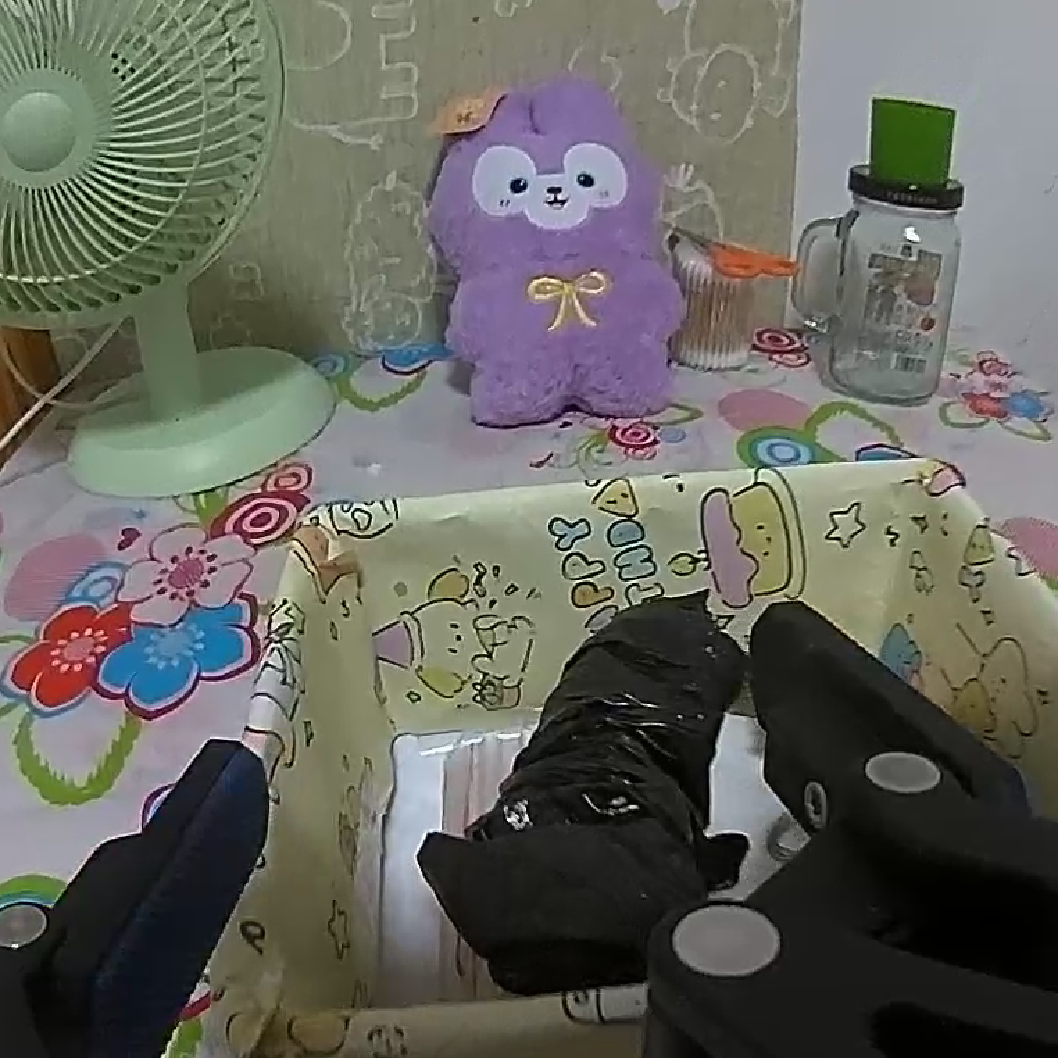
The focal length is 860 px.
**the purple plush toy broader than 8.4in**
No.

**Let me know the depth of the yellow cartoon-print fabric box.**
9.8in.

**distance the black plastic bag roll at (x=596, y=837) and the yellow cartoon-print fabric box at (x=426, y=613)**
4.5in.

